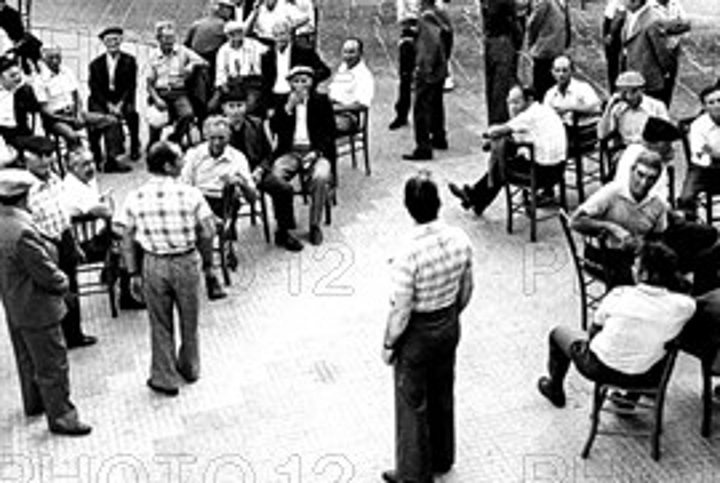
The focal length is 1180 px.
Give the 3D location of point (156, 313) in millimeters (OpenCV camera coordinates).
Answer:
(-1284, 452, 7377)

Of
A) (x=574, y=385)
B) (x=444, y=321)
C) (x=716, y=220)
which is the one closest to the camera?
(x=444, y=321)

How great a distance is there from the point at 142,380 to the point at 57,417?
2.44 ft

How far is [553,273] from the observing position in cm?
901

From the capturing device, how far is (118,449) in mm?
7152

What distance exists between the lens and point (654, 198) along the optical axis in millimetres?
7770

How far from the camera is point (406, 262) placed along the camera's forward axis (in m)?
6.14

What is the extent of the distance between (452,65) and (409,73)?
7.82 feet

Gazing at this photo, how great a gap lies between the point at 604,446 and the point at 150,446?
2.66 meters

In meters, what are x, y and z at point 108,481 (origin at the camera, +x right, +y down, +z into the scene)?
(-1.47, 1.39, 6.87)

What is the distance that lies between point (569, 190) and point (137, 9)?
9263mm

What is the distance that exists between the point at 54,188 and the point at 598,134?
4348mm

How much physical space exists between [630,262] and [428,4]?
13.8ft

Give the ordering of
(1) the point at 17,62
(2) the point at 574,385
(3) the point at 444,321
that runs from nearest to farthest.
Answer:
(3) the point at 444,321 < (2) the point at 574,385 < (1) the point at 17,62

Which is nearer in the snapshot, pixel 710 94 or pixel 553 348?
pixel 553 348

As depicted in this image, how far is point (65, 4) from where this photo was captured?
17.8 m

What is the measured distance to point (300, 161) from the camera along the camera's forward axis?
9.62m

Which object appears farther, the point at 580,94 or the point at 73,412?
the point at 580,94

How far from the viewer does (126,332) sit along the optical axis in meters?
8.45

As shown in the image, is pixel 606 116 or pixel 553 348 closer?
pixel 553 348

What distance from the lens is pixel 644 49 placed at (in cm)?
1056

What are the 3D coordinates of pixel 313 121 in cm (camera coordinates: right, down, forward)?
(-39, -100, 975)

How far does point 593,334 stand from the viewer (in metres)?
6.89
